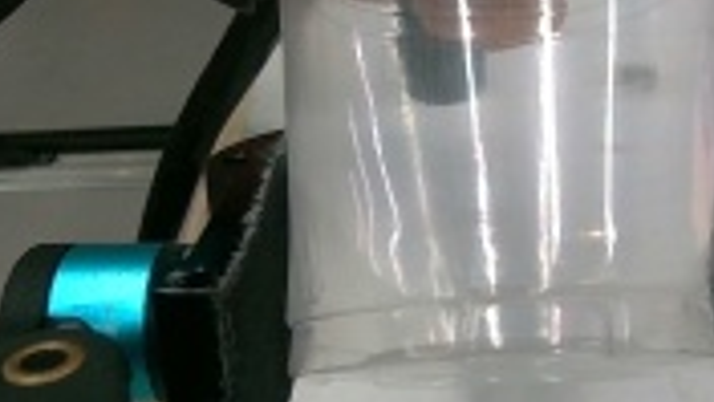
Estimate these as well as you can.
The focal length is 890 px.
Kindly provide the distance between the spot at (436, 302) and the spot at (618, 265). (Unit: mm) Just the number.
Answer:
17
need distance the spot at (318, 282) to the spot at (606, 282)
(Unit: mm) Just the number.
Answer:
28
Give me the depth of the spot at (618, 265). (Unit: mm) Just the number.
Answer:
81
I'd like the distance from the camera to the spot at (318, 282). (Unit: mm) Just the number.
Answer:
89
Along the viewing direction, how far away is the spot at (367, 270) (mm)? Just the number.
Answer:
86
